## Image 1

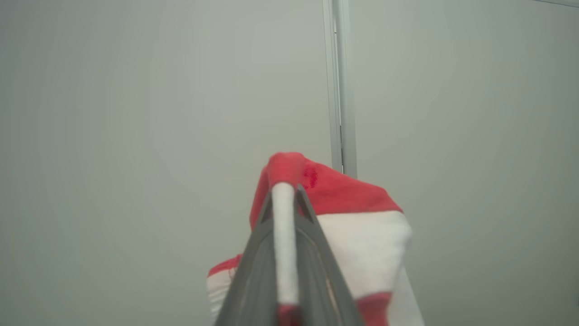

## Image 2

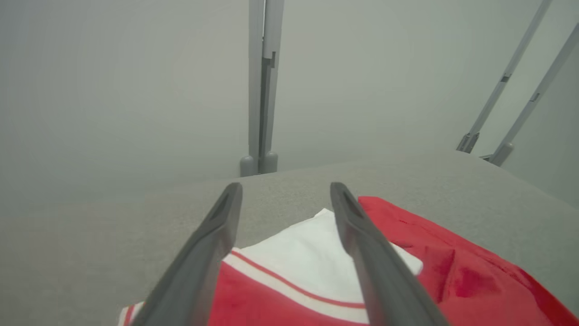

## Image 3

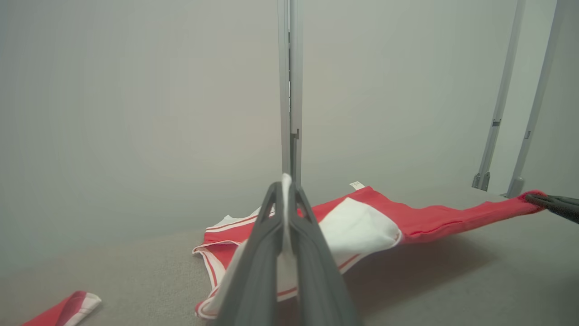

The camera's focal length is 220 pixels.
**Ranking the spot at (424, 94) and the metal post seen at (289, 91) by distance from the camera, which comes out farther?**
The spot at (424, 94).

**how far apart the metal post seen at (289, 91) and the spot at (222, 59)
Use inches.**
Approximately 8.1 inches.

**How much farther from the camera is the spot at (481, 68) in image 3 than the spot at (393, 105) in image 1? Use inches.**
9.2 inches.

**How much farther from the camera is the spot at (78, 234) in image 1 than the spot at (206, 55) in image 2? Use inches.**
2.8 inches.

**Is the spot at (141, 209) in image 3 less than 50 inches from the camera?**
Yes.

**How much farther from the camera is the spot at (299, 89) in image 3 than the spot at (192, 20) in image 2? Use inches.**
11.2 inches.

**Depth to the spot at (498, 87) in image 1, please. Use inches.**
Approximately 26.9 inches.

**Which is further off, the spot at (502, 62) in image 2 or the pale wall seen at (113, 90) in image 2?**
The spot at (502, 62) in image 2.

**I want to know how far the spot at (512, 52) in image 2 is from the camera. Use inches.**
Approximately 31.0 inches.

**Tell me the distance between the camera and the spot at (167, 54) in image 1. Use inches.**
Approximately 21.0 inches.

